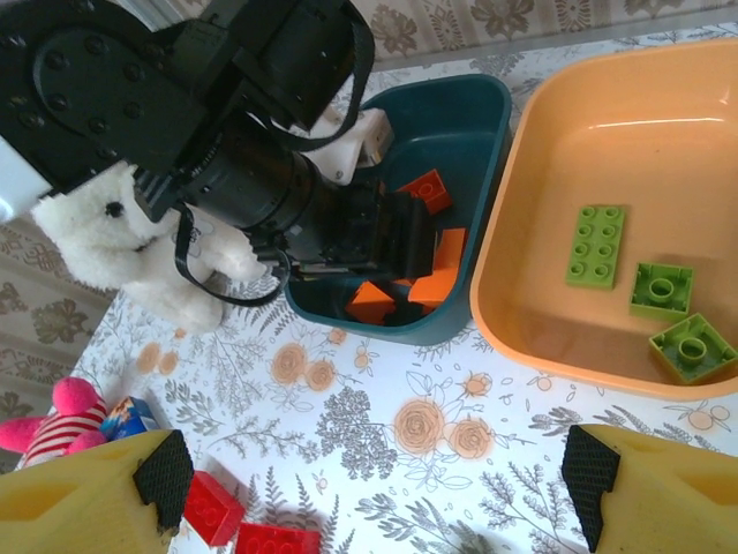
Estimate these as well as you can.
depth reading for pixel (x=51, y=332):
63.6 cm.
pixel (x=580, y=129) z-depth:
37.5 cm.
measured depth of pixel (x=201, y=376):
47.8 cm.
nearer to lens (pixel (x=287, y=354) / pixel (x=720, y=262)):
Pixel (x=720, y=262).
